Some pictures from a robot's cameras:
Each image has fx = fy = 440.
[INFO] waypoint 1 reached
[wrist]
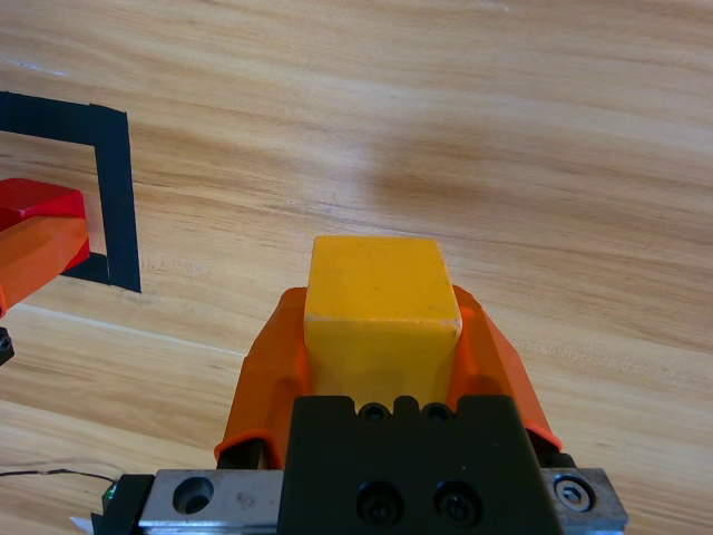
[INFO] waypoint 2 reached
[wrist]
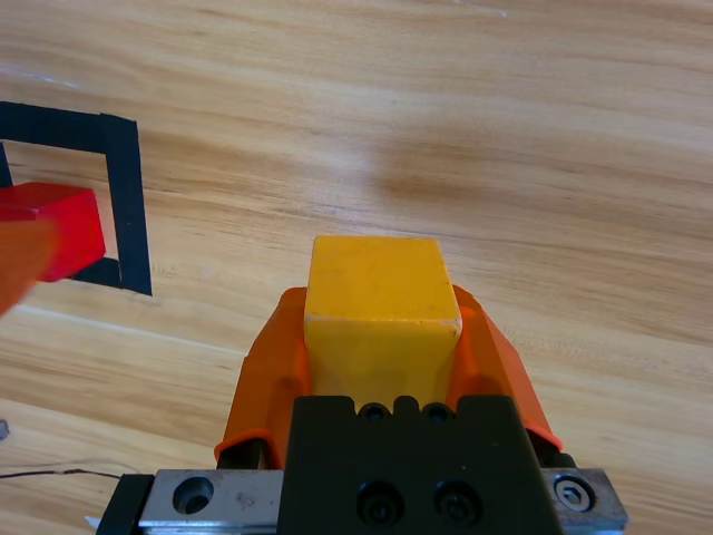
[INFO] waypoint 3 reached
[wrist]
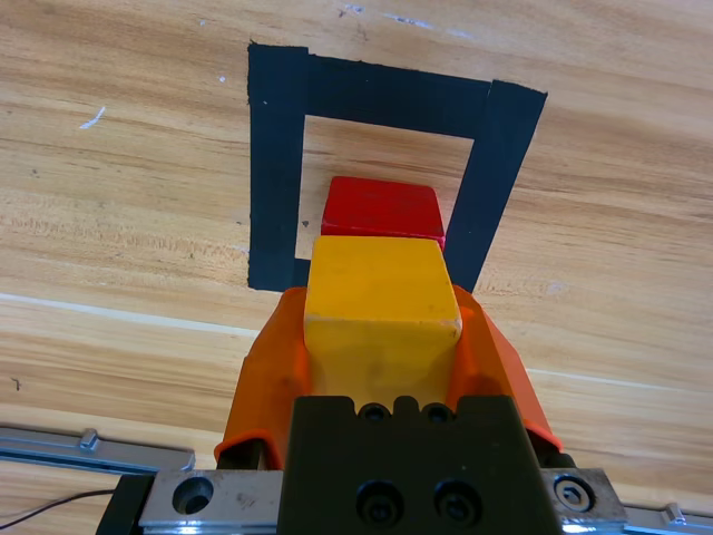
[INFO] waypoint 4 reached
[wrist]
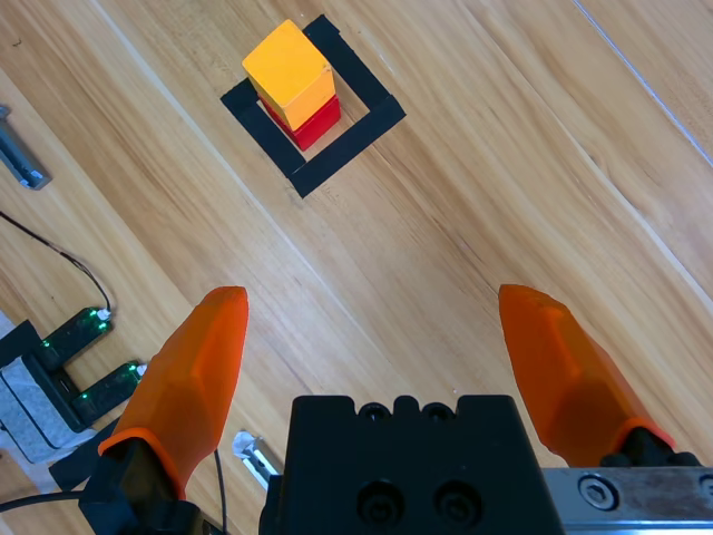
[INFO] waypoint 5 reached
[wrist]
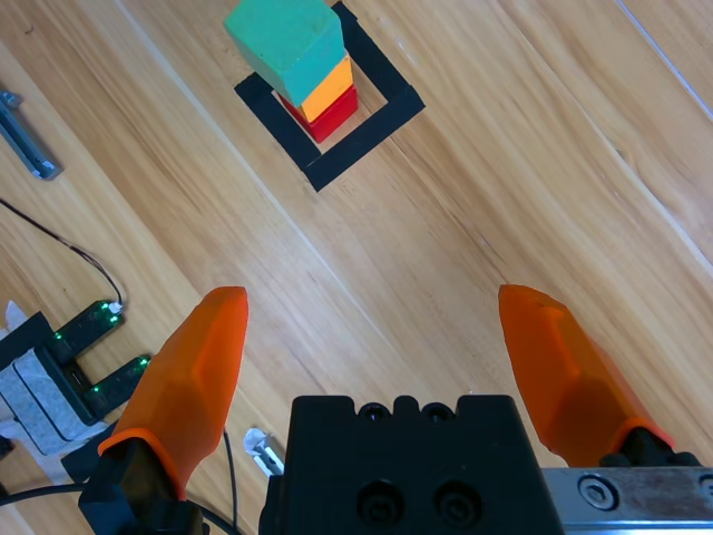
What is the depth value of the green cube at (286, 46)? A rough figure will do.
206 mm.
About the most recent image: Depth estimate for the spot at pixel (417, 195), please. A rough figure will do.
324 mm.
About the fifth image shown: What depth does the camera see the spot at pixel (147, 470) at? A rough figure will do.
81 mm.
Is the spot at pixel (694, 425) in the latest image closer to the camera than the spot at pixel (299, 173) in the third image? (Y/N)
N.
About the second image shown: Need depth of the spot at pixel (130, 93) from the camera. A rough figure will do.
214 mm.
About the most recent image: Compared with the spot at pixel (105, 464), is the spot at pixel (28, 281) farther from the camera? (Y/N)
Y.
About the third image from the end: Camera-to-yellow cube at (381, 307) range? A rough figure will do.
115 mm.
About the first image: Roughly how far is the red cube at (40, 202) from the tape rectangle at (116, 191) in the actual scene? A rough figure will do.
34 mm.
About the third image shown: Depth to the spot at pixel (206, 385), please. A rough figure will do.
246 mm.
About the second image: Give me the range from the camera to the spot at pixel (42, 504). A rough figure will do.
384 mm.
